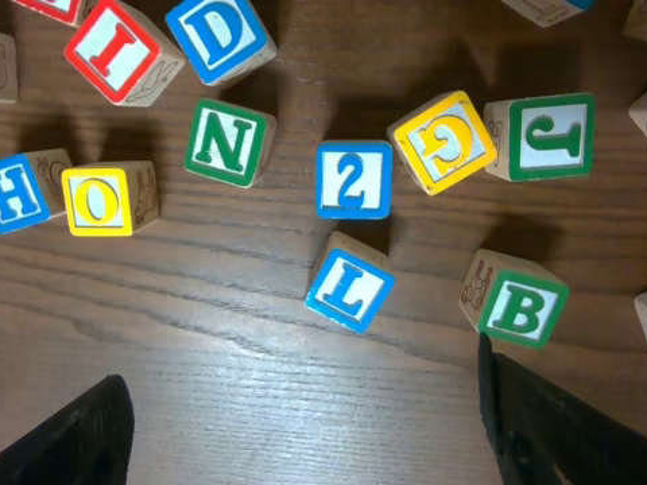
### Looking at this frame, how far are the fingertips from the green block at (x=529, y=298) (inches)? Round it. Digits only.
5

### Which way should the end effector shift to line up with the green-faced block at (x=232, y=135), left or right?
left

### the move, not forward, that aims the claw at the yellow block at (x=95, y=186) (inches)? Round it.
left by 3, up by 1

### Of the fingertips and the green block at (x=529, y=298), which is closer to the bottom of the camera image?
the fingertips

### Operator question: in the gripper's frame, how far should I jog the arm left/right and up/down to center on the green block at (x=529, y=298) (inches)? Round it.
right by 4, down by 1

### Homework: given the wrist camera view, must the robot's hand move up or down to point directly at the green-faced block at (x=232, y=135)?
up

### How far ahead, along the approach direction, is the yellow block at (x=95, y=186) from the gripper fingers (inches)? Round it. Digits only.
4

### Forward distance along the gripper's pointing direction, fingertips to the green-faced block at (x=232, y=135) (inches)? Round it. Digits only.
4

